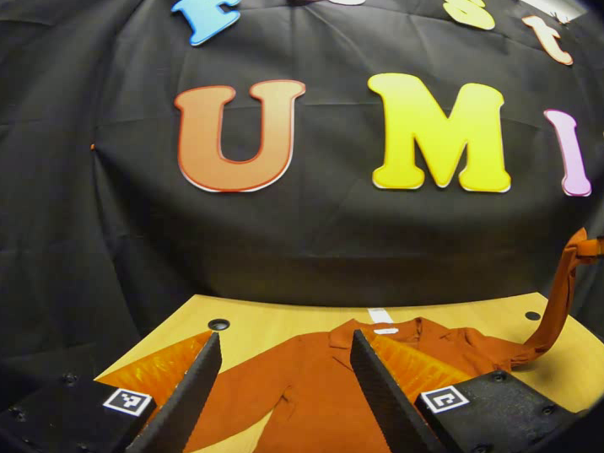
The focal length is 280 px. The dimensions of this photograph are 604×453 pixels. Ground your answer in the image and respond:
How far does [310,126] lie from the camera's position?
0.59 meters

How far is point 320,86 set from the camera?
1.867 ft

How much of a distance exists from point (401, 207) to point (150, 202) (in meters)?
0.64

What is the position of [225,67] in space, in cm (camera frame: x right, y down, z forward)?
(-19.8, -48.1, 58.3)

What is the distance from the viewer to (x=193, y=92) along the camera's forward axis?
596 millimetres

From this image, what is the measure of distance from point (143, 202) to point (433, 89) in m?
0.83

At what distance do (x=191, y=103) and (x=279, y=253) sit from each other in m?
0.50

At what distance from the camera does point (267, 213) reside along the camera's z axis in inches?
24.55

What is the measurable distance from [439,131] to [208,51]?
0.66 meters

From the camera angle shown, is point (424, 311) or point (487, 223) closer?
point (487, 223)

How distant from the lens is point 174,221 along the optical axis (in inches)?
25.85

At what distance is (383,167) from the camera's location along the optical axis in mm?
579

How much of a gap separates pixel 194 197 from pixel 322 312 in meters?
0.47

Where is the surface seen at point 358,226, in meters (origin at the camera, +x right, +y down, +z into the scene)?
(0.129, 0.000, 0.602)

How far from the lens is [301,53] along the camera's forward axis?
559 millimetres

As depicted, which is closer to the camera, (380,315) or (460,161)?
(460,161)

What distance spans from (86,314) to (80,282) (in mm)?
112

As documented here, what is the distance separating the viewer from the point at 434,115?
53.8 cm

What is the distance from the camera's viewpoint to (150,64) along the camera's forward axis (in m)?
0.58

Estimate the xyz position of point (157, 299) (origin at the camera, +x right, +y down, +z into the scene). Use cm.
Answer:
(-45.3, 26.5, 73.4)

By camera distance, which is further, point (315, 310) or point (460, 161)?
point (315, 310)
